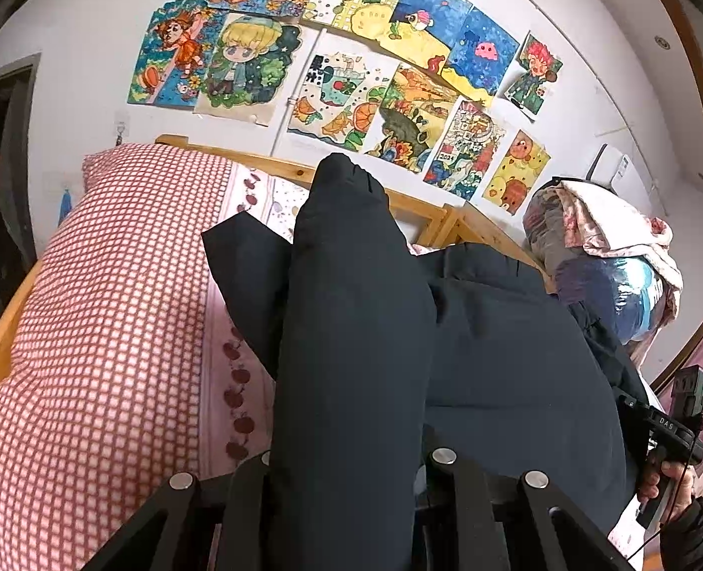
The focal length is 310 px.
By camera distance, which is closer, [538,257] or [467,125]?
[538,257]

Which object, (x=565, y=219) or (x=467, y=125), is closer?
(x=565, y=219)

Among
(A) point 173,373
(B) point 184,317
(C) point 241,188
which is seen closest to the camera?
(A) point 173,373

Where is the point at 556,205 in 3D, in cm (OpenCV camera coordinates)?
(57.9, -24.6, 72.2)

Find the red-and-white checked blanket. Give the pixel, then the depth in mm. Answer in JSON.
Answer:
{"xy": [102, 322], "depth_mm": 200}

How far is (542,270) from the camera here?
0.823m

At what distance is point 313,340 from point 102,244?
29.8 centimetres

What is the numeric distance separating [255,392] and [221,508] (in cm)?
19.3

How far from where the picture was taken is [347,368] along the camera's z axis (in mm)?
88

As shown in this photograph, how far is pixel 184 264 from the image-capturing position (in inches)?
11.39

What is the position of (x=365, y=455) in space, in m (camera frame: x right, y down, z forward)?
(0.003, 0.044, 0.072)

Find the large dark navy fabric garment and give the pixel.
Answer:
(357, 351)

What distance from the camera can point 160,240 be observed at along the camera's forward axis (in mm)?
284

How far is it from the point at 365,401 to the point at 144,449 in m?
0.182

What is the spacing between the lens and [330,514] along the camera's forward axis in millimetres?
59

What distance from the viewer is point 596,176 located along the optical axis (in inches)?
48.08

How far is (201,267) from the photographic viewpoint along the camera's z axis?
303 millimetres

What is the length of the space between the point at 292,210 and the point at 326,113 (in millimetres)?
616

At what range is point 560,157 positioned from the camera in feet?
3.801
